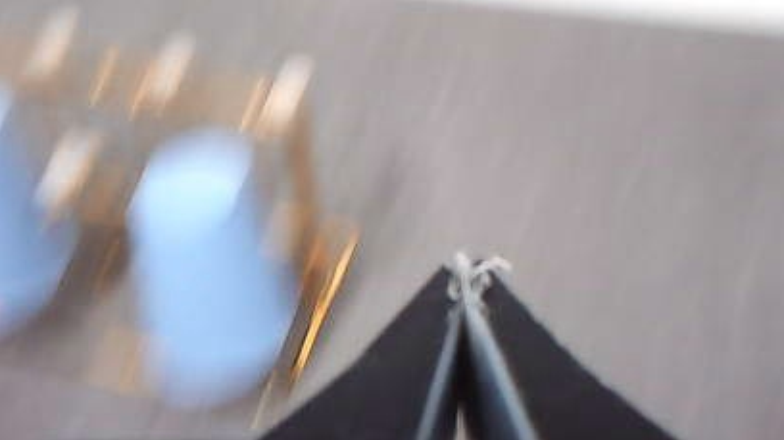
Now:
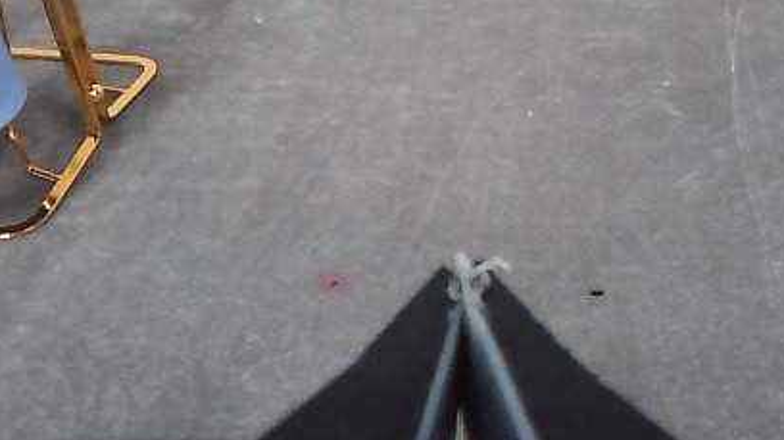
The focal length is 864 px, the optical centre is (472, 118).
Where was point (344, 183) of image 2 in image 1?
hidden
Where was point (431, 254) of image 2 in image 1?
hidden
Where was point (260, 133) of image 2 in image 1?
hidden
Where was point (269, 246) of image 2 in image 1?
hidden
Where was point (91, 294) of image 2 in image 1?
hidden
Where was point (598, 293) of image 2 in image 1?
out of view
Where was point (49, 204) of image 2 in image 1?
[299, 367]
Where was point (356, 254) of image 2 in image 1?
hidden
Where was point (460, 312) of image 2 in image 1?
on the gripper
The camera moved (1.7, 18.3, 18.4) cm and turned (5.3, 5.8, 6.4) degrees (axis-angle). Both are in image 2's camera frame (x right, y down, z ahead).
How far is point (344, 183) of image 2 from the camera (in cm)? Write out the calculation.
Same point in image 1: hidden, so can't triangulate
Depth ≈ 33.7 cm
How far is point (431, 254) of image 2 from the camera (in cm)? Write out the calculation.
Same point in image 1: hidden, so can't triangulate
Depth ≈ 30.4 cm
